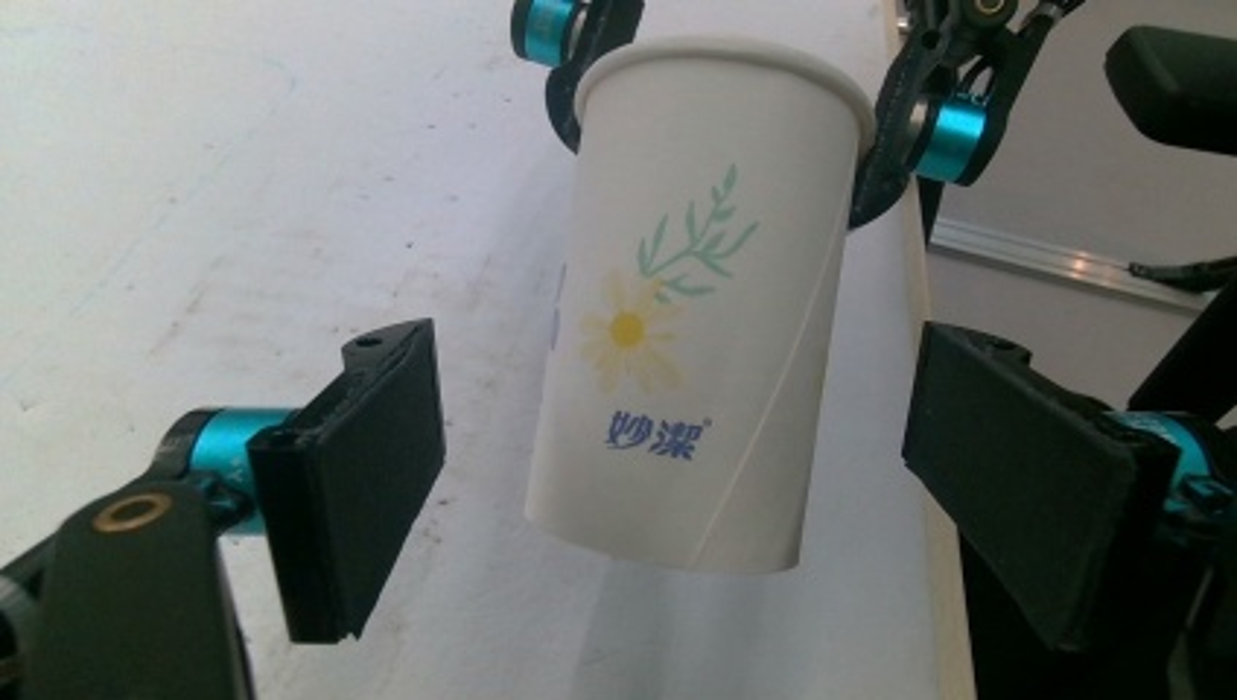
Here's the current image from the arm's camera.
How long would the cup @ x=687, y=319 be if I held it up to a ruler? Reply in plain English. 8.2 centimetres or so.
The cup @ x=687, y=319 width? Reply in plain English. About 4.7 centimetres.
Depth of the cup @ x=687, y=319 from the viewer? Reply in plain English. It's 10.0 centimetres away.
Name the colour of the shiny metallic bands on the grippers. Bright turquoise blue
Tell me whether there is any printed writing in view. Yes, there is printed writing in view.
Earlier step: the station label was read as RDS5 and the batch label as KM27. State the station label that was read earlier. The station label was read as RDS5.
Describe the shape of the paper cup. A tapered cylinder
